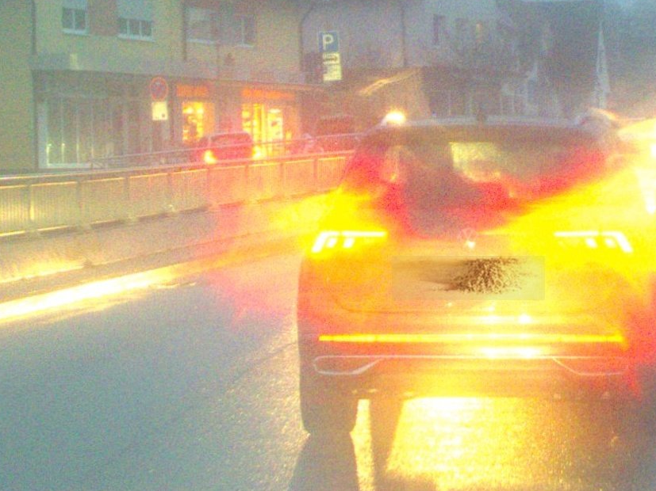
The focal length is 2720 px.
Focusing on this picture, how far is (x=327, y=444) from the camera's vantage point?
12671 mm

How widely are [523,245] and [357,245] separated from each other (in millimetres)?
780

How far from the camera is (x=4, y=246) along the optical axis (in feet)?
87.1

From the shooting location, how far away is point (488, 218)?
12.7 meters

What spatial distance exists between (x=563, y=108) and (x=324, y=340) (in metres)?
1.55

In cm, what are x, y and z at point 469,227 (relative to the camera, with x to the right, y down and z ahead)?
(66, -8, 1265)

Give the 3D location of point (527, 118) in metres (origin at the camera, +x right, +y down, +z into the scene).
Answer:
(0.94, -0.60, 12.80)

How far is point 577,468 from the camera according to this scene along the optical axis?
12.5 metres

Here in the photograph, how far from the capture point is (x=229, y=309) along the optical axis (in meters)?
12.7

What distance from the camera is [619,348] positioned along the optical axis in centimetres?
1253

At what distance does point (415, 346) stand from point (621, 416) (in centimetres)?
101

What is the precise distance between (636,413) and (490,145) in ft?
4.78

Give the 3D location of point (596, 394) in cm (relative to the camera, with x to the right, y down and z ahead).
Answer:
(124, 69, 1255)

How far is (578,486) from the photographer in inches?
488

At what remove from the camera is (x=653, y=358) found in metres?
12.6

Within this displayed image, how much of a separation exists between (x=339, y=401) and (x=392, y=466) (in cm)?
40

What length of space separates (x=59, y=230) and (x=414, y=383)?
53.3 feet

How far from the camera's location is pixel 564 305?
495 inches
